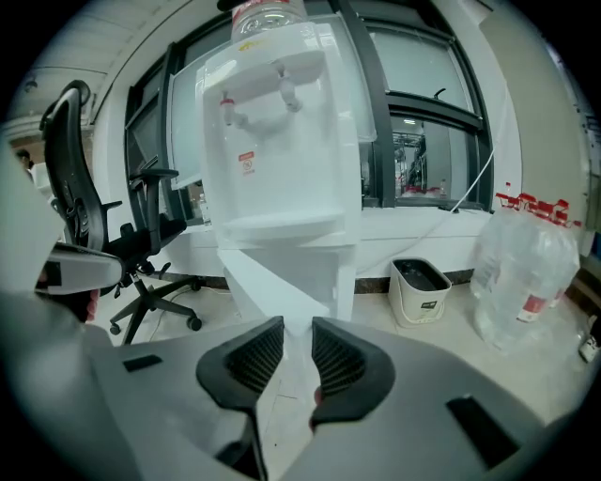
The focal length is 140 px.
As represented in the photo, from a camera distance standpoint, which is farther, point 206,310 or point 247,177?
point 206,310

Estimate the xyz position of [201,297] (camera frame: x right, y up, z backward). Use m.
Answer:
(-0.604, -0.315, -0.725)

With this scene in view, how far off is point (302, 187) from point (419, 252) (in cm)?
61.0

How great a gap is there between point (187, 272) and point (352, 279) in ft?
3.415

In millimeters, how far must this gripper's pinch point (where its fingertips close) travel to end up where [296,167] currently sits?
221

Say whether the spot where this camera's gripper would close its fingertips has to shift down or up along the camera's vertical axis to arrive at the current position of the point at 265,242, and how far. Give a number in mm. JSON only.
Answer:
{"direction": "up", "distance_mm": 57}

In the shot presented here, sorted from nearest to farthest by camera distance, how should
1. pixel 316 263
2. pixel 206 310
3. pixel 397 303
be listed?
pixel 316 263 < pixel 397 303 < pixel 206 310

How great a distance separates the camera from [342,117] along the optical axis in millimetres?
160

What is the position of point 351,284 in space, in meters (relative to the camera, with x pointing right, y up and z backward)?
(0.111, -0.086, -0.297)

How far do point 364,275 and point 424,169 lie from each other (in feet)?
3.760

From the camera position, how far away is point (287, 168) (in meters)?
0.228

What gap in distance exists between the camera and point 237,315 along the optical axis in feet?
1.937

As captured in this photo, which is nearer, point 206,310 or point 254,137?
point 254,137

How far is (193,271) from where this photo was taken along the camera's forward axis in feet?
2.596

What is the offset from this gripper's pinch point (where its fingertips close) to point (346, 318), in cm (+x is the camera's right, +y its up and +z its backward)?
(12.0, -13.1, -22.1)

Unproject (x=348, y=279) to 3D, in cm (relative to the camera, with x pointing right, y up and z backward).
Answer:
(10.3, -7.4, -29.4)

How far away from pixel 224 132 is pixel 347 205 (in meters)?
0.278

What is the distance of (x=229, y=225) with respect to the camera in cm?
25.0

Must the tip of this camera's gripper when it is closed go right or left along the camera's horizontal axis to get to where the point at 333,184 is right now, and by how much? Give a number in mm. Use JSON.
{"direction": "right", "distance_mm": 60}

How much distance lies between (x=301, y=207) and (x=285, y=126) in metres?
0.148

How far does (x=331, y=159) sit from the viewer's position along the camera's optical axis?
0.676ft

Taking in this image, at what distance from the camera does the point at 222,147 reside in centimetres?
22.8

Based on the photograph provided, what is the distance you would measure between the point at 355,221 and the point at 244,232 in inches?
7.39

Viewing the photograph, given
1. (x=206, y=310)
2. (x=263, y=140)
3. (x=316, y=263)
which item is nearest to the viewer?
(x=263, y=140)

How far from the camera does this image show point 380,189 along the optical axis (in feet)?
2.326

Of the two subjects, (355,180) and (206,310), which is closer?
(355,180)

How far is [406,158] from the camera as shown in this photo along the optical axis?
868 mm
